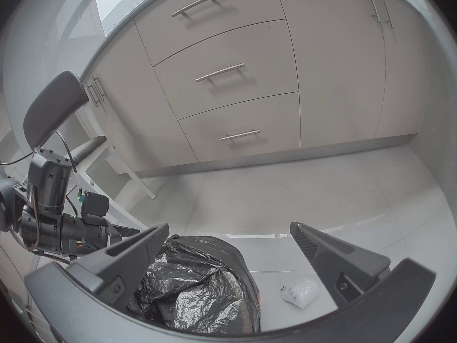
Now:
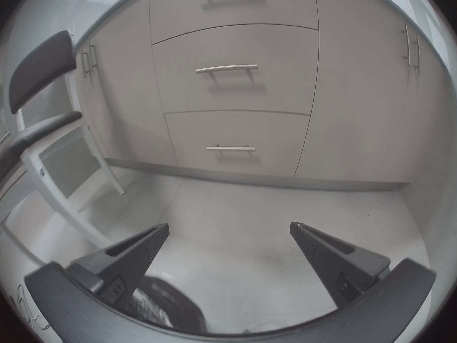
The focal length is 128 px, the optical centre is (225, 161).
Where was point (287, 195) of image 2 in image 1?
[299, 166]
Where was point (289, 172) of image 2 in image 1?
[294, 145]
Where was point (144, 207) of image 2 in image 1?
[177, 203]
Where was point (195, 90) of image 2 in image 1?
[199, 95]
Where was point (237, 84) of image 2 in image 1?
[232, 82]
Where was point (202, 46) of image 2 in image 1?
[196, 59]
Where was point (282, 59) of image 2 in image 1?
[262, 52]
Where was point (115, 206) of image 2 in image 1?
[151, 210]
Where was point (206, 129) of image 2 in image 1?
[215, 124]
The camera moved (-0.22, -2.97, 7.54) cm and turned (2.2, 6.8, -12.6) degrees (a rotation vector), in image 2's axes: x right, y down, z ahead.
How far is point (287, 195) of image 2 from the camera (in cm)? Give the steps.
In image 1: (299, 166)
Lens distortion: too large to triangulate
Depth by eye: about 50.7 cm
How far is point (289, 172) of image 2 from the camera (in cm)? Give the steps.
In image 1: (294, 145)
Lens distortion: too large to triangulate
Depth by eye: about 42.5 cm
